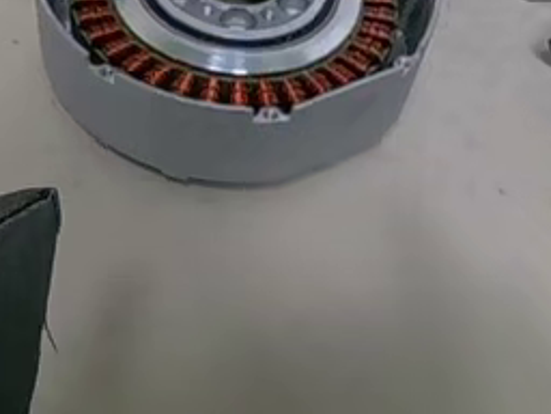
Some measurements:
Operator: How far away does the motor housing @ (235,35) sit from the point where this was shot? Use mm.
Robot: approx. 164 mm
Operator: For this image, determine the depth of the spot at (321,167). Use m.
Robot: approx. 0.176 m
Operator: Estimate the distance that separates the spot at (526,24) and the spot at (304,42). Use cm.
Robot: approx. 7.6 cm
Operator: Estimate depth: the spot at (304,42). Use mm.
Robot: approx. 167 mm
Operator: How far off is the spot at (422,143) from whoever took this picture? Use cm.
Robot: approx. 18.8 cm
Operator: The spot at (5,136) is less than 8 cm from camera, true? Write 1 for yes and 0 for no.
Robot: 0
